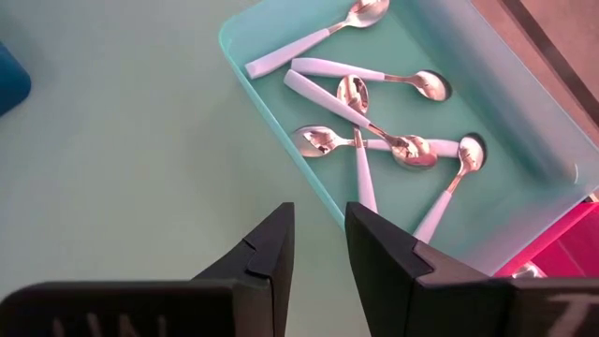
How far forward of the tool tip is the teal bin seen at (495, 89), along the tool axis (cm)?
18.0

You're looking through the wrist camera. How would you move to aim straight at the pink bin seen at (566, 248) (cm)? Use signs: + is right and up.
[21.3, -9.5]

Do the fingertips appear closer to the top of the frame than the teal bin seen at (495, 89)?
no

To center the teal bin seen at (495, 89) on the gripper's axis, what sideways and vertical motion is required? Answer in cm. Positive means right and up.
[16.3, 2.8]

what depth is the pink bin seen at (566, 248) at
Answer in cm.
25.3

